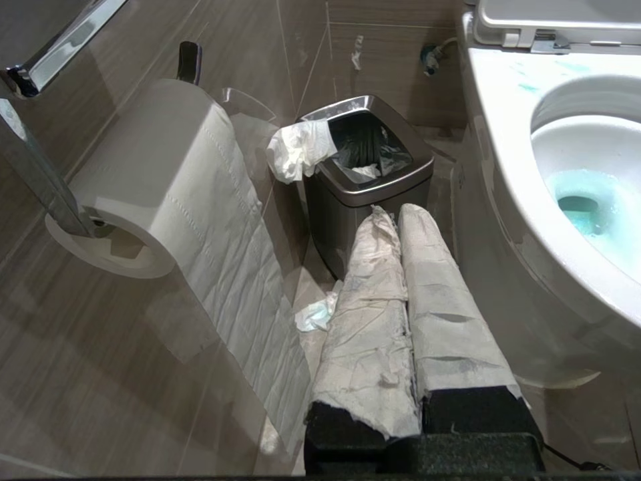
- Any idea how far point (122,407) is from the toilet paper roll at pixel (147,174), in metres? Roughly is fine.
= 0.23
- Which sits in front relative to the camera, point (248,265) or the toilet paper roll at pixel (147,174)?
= toilet paper roll at pixel (147,174)
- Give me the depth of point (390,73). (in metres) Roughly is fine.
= 1.09
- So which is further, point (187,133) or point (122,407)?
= point (122,407)
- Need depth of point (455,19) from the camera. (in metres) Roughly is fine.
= 0.68
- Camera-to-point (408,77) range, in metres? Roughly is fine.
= 1.08
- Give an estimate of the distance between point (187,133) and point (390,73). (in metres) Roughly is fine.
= 0.95
